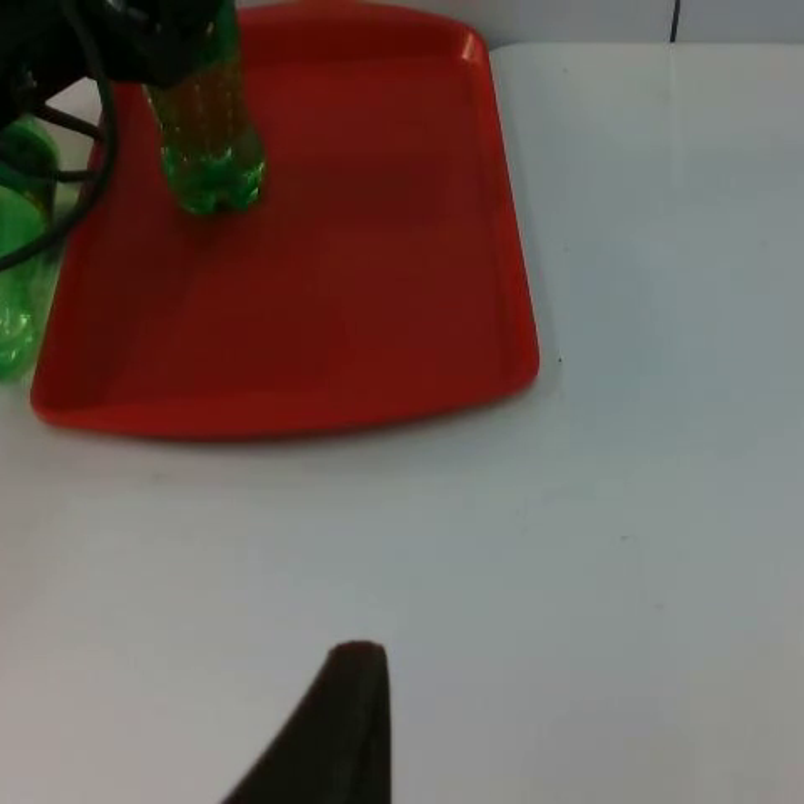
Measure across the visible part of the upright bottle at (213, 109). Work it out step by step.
Real size ≈ 4.9 cm
Opposite edges: (158, 120), (245, 103)
Size in pixels = sqrt((245 - 158)^2 + (120 - 103)^2) = 89 px
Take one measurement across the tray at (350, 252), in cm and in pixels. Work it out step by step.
Real size ≈ 25.9 cm
Opposite edges: (65, 258), (509, 184)
Size in pixels = sqrt((509 - 65)^2 + (258 - 184)^2) = 450 px
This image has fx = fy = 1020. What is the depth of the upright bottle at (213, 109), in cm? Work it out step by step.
Distance from the camera = focal length * real size / size in pixels = 1020 * 4.9 / 89 = 56.2 cm
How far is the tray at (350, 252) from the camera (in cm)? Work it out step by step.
Distance from the camera = focal length * real size / size in pixels = 1020 * 25.9 / 450 = 58.7 cm
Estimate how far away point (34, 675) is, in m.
0.425
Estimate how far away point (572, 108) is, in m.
0.675
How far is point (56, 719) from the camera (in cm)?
41.2
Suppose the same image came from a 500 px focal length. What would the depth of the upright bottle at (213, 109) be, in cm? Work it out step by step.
Distance from the camera = focal length * real size / size in pixels = 500 * 4.9 / 89 = 27.5 cm
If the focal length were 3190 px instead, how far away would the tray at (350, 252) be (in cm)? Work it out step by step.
Distance from the camera = focal length * real size / size in pixels = 3190 * 25.9 / 450 = 183.6 cm
